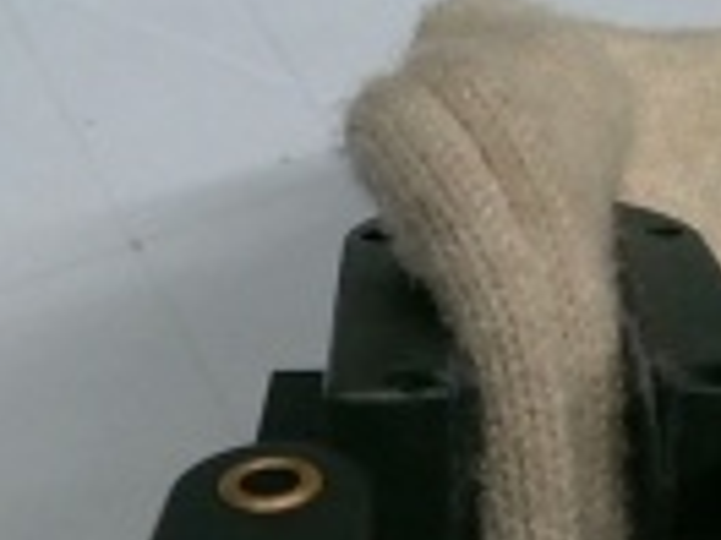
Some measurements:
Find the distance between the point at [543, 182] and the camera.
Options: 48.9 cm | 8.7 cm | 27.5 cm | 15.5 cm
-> 8.7 cm
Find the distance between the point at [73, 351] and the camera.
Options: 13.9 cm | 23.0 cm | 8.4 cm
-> 13.9 cm
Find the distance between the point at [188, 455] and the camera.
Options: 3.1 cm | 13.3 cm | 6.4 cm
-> 13.3 cm
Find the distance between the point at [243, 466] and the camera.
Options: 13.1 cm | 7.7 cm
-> 7.7 cm
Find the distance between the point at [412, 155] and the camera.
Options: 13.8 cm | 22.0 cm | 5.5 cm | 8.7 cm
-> 8.7 cm
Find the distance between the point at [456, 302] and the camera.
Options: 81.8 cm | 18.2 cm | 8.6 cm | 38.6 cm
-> 8.6 cm
